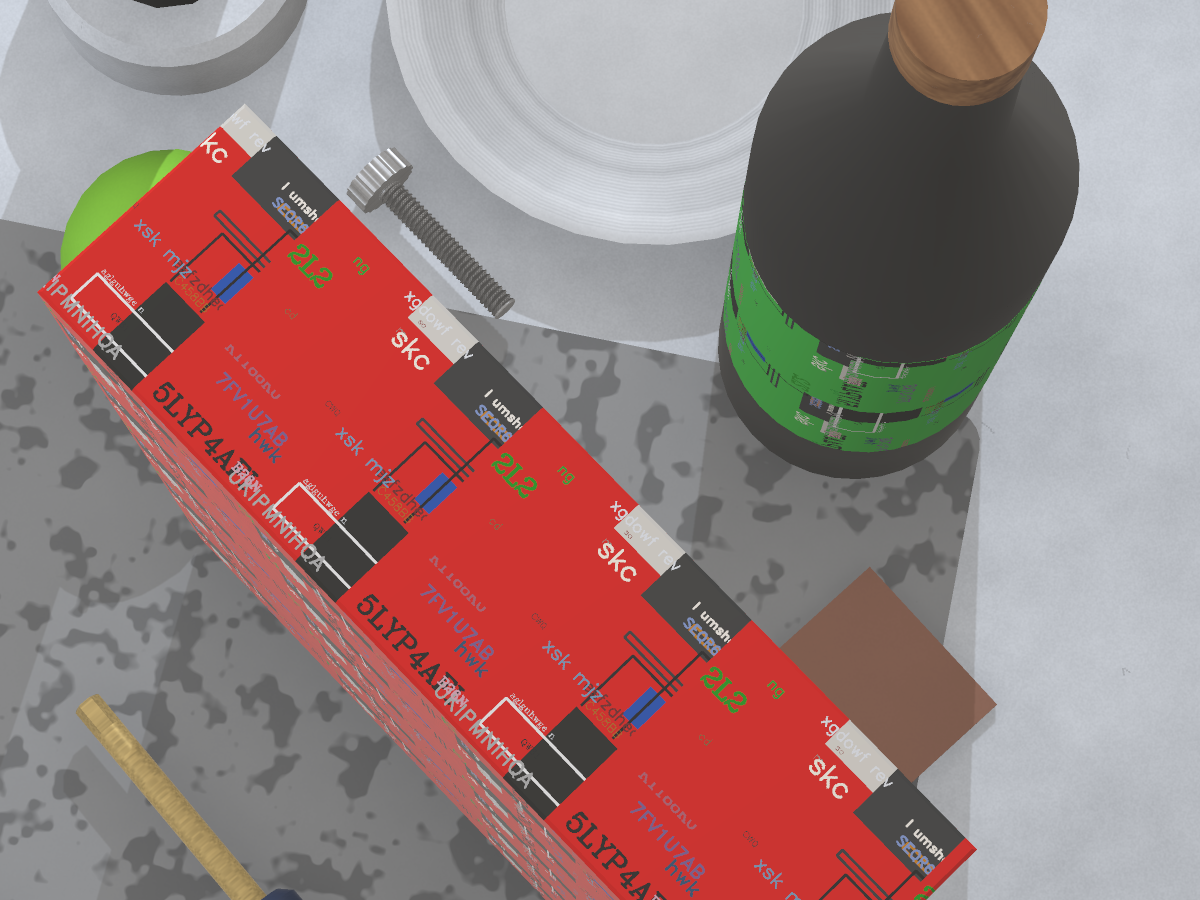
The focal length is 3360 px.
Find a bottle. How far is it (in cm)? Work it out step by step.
Pixel: (893, 231)
Edge pixels: (741, 204), (1053, 258)
Span in pixels = √((1053 - 741)² + (258 - 204)²) = 317 px
Physical span ≈ 7.4 cm
Distance from the camera = focal length × physical span / span in pixels = 3360 × 7.4 / 317 = 78.4 cm
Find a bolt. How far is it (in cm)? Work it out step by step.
Pixel: (391, 192)
Edge pixels: (366, 166), (504, 313)
Span in pixels = √((504 - 366)² + (313 - 166)²) = 202 px
Physical span ≈ 5.7 cm
Distance from the camera = focal length × physical span / span in pixels = 3360 × 5.7 / 202 = 94.8 cm
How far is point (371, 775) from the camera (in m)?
0.934
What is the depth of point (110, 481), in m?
0.949
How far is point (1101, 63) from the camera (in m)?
0.975
